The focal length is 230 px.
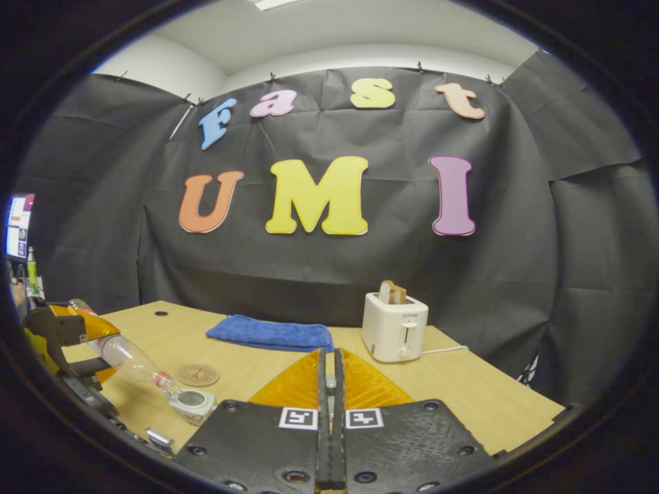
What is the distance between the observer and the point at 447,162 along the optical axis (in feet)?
1.908

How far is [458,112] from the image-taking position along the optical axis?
1.990ft

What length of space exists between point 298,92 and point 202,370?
1.289 m

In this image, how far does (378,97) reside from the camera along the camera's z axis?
0.755 meters

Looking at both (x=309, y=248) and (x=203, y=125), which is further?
(x=203, y=125)

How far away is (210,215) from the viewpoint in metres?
0.797

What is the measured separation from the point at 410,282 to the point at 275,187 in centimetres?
58.9

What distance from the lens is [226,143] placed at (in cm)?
87.5

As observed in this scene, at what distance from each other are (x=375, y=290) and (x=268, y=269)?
0.355m

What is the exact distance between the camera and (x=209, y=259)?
2.483 ft

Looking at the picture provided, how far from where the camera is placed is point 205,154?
887 millimetres

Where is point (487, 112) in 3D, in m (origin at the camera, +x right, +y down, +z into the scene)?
(0.626, -0.622, 0.548)

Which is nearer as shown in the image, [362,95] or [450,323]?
[450,323]

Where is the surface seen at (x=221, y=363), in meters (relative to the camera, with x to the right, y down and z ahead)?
(-0.245, 0.296, 0.390)

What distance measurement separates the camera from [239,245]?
0.748 meters

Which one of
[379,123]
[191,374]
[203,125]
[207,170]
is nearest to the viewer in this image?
[191,374]

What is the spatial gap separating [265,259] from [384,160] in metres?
0.555

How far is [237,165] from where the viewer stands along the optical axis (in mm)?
831

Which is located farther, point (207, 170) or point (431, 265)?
point (207, 170)

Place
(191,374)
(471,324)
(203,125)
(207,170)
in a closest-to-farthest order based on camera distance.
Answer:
1. (191,374)
2. (471,324)
3. (207,170)
4. (203,125)

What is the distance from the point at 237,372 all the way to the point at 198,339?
0.220 metres

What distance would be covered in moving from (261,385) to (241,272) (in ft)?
1.569

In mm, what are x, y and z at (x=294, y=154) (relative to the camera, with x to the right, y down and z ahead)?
(-134, -404, 775)
